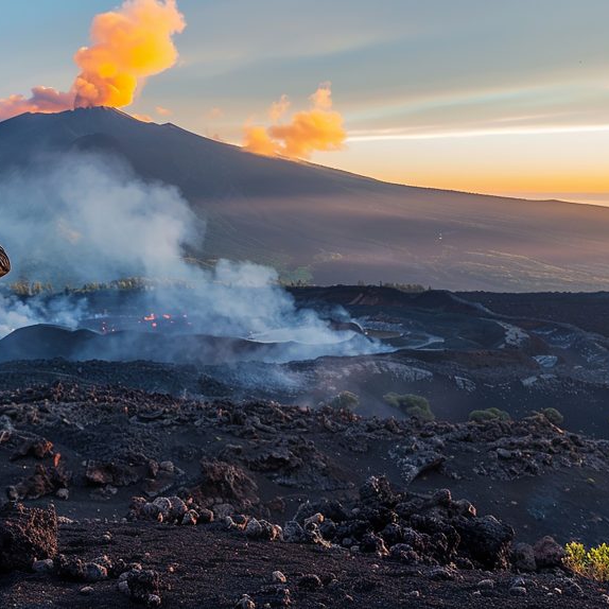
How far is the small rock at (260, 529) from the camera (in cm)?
518.8
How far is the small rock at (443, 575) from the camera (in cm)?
421.5
